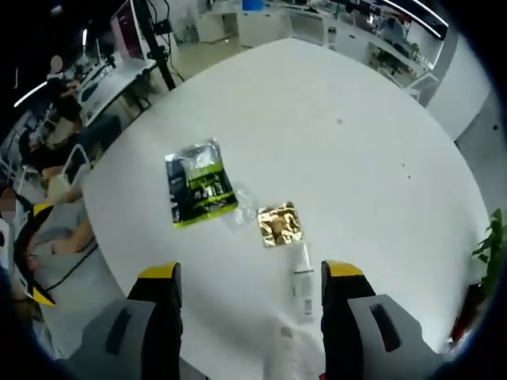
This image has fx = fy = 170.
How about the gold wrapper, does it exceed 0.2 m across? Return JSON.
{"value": false}
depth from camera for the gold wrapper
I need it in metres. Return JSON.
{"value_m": 0.258}
